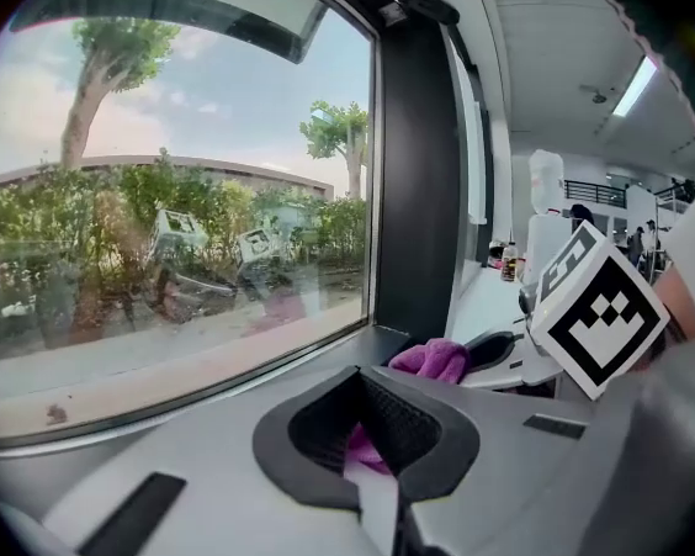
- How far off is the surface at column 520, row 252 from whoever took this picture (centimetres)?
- About 179.8 centimetres
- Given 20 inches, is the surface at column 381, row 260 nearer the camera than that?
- Yes
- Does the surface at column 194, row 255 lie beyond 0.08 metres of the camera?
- Yes
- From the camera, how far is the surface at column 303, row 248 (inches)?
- About 8.5 inches
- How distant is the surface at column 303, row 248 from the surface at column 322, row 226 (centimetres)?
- About 3.9 centimetres
